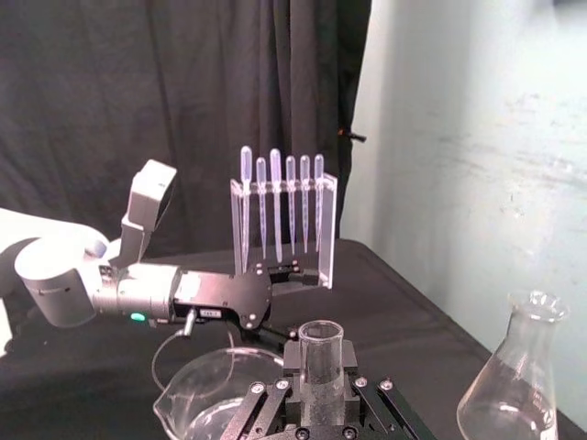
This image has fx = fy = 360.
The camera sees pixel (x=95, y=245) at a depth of 38.8 centimetres.
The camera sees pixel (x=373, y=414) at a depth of 13.4 centimetres.
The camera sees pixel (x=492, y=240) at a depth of 80.3 centimetres.
